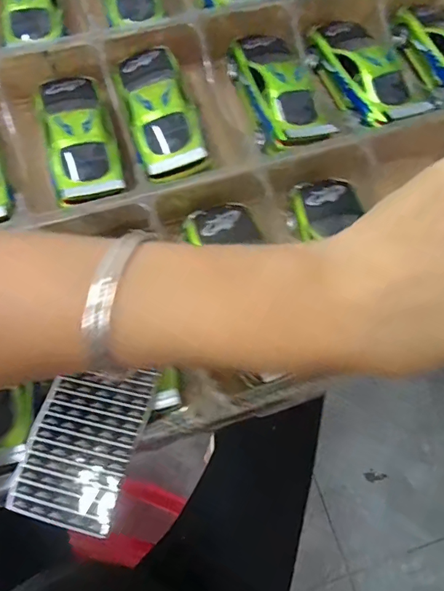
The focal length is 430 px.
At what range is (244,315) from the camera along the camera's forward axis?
153 millimetres

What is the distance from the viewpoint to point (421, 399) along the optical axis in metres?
1.026

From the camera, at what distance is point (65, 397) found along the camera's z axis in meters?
0.239

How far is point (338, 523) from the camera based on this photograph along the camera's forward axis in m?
0.963

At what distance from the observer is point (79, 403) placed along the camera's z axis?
0.237 metres

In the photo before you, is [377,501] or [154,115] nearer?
[154,115]

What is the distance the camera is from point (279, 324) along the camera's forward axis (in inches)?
6.07

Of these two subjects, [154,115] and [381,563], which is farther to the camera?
[381,563]

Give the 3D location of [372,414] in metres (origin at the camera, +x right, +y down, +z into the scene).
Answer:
(0.350, 0.279, 0.992)

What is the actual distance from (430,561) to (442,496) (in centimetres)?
13.6

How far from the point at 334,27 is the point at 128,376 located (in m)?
0.339

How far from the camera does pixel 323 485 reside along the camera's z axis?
989mm

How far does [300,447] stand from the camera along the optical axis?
0.533 m

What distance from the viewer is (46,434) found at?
0.230 meters

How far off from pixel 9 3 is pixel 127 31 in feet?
0.340

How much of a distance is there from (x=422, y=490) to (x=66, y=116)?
3.429 feet

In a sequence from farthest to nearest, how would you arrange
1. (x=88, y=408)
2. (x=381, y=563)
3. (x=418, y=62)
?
(x=381, y=563) → (x=418, y=62) → (x=88, y=408)

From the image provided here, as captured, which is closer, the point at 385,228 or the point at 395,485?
the point at 385,228

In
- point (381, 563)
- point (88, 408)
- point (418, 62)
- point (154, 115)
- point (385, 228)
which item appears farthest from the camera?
point (381, 563)

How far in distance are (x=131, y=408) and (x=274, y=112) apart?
240 millimetres

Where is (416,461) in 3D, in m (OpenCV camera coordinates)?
(0.451, 0.386, 0.989)

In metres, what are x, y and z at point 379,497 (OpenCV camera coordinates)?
(0.354, 0.453, 0.956)
